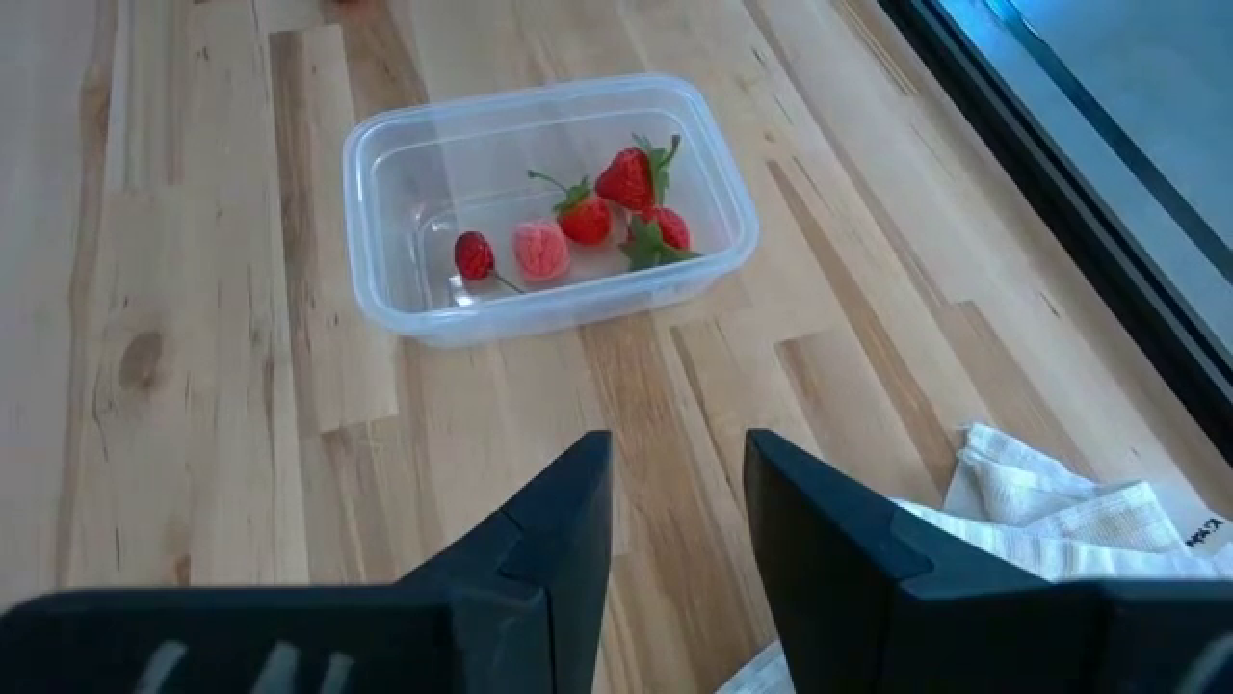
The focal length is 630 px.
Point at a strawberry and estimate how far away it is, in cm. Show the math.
Pixel: (630, 184)
Edges: (616, 158), (666, 177)
Span in pixels = sqrt((666 - 616)**2 + (177 - 158)**2) = 53 px
Actual span ~ 2.9 cm
Distance = focal length * actual span / span in pixels = 630 * 2.9 / 53 = 34.5 cm
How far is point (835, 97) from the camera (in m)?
0.398
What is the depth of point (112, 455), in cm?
26.1
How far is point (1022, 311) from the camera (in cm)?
33.1
